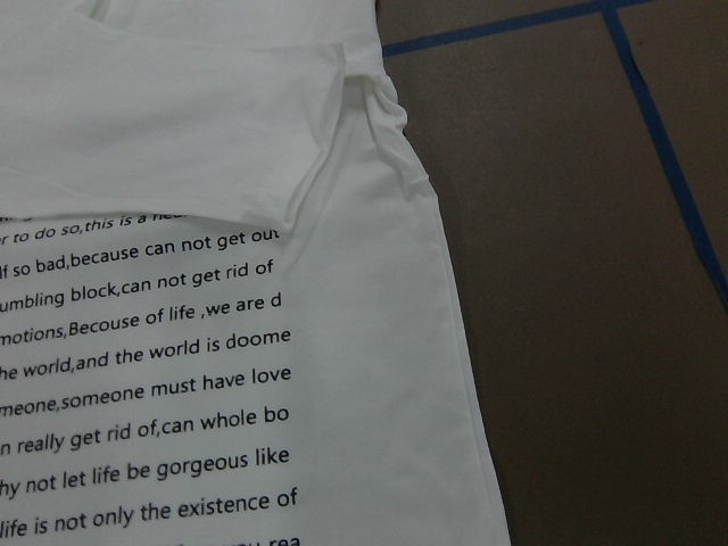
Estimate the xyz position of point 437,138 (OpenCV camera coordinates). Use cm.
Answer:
(4.7, -8.8, 34.6)

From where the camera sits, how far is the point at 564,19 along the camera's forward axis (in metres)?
0.36

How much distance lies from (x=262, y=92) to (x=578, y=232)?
0.757 ft

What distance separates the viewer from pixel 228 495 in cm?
28.6

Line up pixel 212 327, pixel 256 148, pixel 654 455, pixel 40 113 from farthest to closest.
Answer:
pixel 40 113 > pixel 256 148 > pixel 212 327 > pixel 654 455

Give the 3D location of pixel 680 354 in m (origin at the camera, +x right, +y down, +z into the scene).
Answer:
(0.171, 0.045, 0.285)

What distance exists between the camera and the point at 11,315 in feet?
1.10

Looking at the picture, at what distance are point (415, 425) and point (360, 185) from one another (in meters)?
0.15

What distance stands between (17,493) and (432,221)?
0.946 feet

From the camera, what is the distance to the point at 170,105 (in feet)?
1.23

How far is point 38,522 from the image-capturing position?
0.29 m

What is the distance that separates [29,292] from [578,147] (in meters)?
0.36

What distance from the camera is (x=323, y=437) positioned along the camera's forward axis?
0.29 m

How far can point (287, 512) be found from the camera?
280mm

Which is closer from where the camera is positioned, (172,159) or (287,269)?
(287,269)

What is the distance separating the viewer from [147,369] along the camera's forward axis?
315 millimetres

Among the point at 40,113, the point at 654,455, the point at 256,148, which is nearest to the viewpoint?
the point at 654,455

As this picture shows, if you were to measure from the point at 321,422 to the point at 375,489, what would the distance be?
46mm

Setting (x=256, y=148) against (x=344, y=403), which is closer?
(x=344, y=403)

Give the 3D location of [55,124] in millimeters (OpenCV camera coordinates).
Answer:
(-225, -106, 380)

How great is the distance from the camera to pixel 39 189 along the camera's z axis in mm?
364

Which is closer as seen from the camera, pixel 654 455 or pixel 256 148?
pixel 654 455

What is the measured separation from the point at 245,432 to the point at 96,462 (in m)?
0.09
